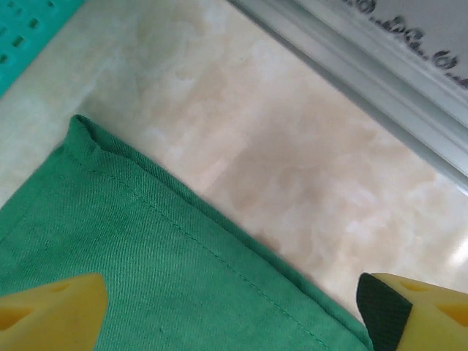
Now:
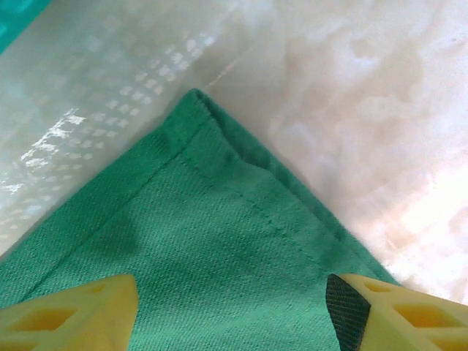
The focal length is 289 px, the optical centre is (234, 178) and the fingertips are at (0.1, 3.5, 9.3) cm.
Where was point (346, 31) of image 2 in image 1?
[172, 67]
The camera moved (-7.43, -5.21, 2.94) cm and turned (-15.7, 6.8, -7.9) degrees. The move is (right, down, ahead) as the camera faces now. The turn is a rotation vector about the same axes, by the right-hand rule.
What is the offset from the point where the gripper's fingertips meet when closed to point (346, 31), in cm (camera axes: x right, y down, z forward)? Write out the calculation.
Same point in image 1: (172, 67)
Lens distortion: small
Corrected for the turn = (172, 67) rotated by (15.7, -6.8, 7.9) degrees = (146, -56)
Disparity in x = 146 − 346 = -200 px
Pixels from centre = 146 − 234 = -88 px
Depth = (focal length × move right − pixels from centre × move ahead) ÷ disparity = (289 × (-7.43) − (-88) × 2.94) ÷ (-200) = (-2147.27 − (-258.72)) ÷ (-200) = -1888.55 ÷ (-200) = 9.4 cm
Right of the camera = (x − centre x) × depth ÷ focal length = (346 − 234) × 9.4 ÷ 289 = 3.6 cm
Down from the camera = (y − centre y) × depth ÷ focal length = (31 − 178) × 9.4 ÷ 289 = -4.8 cm
Offset = (right, down, depth) − fingertips = (3.6, -4.8, 9.4) − (0.1, 3.5, 9.3) = (3.5, -8.3, 0.1) cm
Would the fingertips close on that exact spot? no
